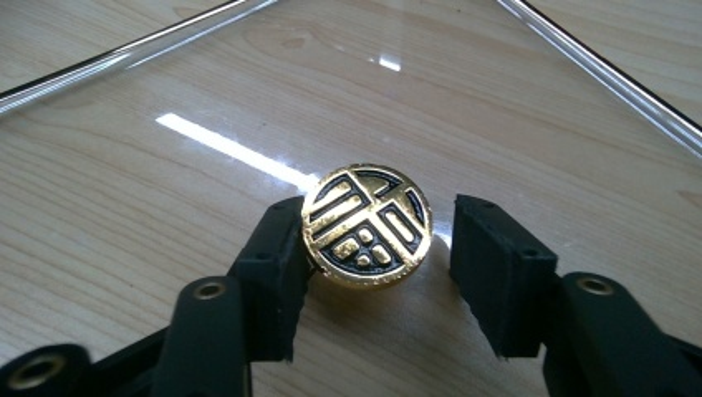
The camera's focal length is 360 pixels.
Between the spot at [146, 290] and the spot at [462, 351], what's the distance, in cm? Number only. 10
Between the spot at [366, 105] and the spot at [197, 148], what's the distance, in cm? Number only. 7
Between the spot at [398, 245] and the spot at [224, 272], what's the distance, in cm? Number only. 6
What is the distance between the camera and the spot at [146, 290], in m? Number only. 0.11
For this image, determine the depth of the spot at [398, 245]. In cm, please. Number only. 8
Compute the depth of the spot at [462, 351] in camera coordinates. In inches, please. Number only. 4
